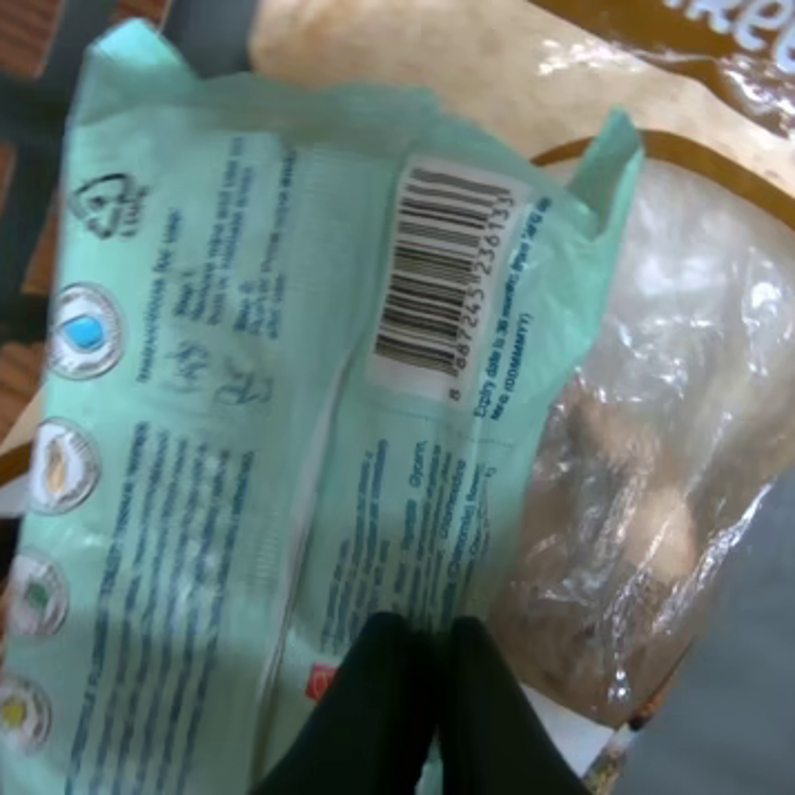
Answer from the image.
The gripper backs away from the mint-green plastic wipes pack by moving to the right.
The side of the image the mint-green plastic wipes pack must move toward to reach the barcode is the right.
Gripper direction (vertical, image) to get closer to the barcode: up.
The vertical direction in the image that takes the gripper toward the mint-green plastic wipes pack is up.
